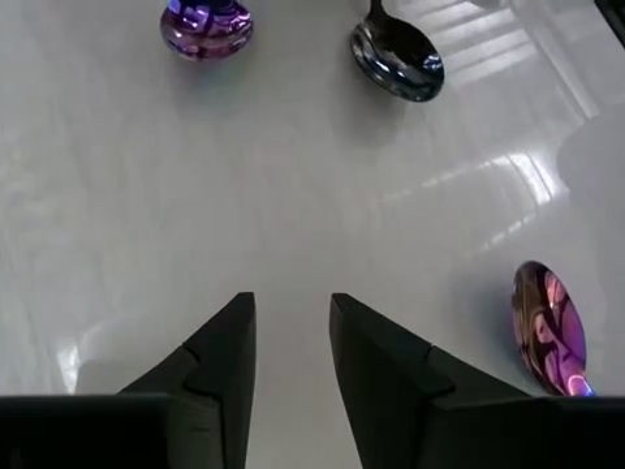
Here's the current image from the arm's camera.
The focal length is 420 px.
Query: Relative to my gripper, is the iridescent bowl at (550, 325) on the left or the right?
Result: right
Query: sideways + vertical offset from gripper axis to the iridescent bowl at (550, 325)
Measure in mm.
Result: right: 120 mm and down: 43 mm
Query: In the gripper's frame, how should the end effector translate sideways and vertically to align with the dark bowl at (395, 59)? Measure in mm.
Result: right: 58 mm and up: 68 mm
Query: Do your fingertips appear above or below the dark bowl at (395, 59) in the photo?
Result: below
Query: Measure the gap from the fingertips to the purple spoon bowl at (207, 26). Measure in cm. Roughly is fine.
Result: approx. 14 cm
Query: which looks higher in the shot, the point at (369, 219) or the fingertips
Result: the point at (369, 219)
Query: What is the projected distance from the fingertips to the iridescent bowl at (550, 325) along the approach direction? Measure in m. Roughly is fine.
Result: approx. 0.06 m
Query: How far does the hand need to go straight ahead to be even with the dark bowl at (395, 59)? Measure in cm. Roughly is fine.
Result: approx. 13 cm
